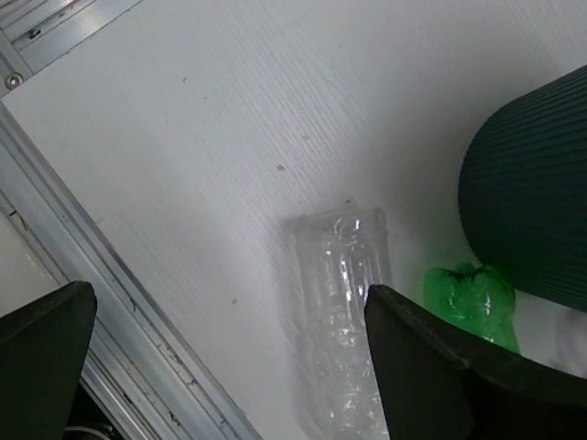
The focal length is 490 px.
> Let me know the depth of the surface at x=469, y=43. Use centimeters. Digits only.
39.7
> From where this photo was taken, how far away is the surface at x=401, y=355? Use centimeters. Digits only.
11.7
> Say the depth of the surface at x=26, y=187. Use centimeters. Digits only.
33.8
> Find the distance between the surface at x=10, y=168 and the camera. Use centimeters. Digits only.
33.6
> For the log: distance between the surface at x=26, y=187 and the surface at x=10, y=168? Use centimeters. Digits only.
1.8
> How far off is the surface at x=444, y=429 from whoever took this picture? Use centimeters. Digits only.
9.3
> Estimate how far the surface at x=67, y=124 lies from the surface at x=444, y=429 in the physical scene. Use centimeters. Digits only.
32.1
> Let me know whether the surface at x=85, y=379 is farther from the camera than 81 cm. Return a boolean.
False
